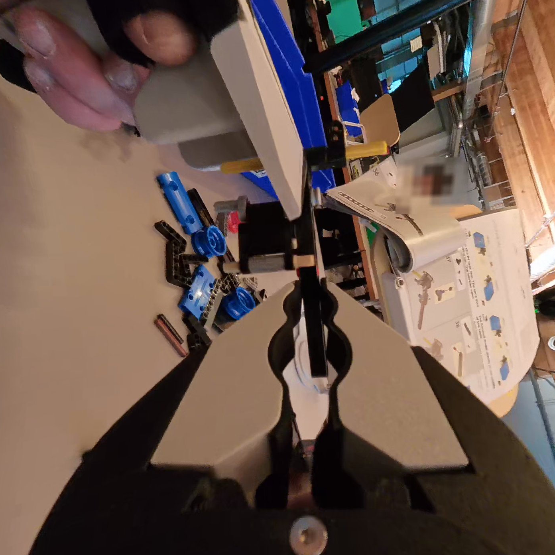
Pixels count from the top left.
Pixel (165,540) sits 1.8 in from the camera.
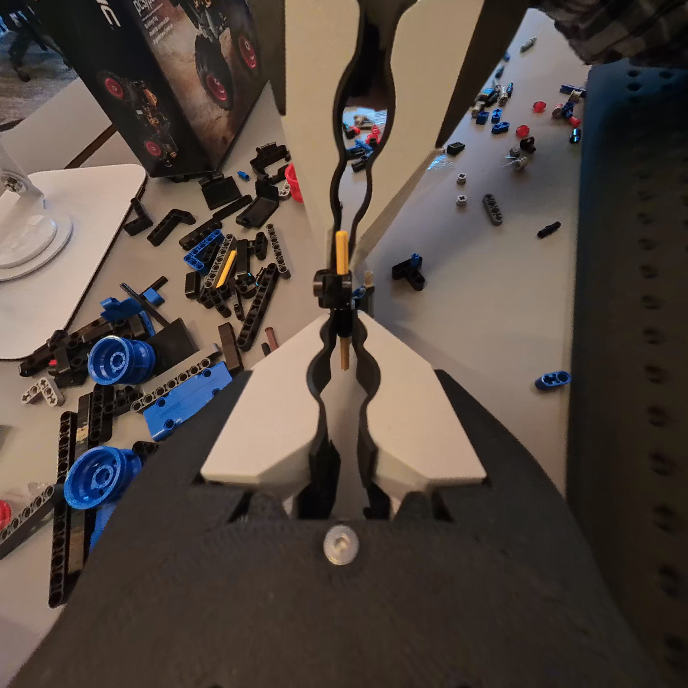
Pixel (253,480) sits 2.5 in from the camera.
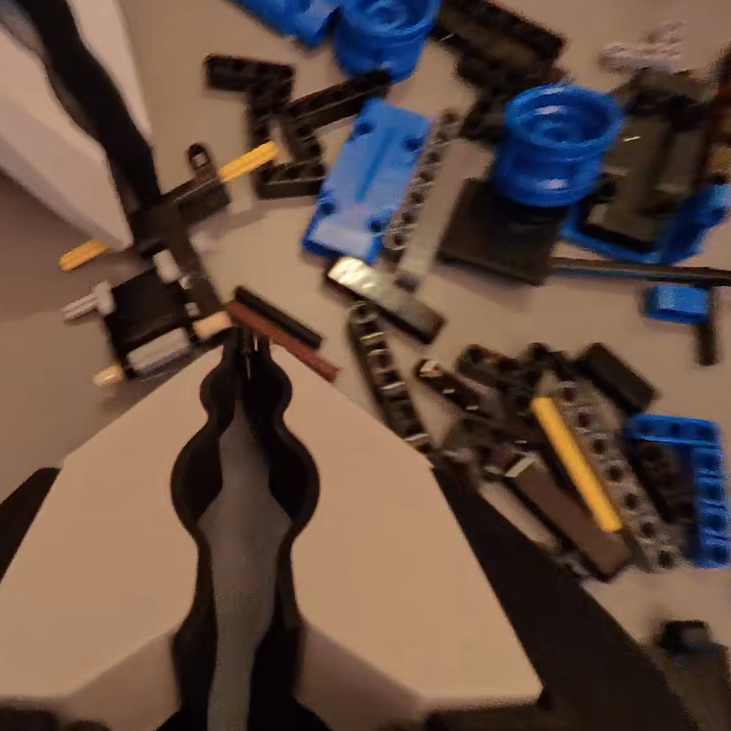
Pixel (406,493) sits 3.6 in from the camera.
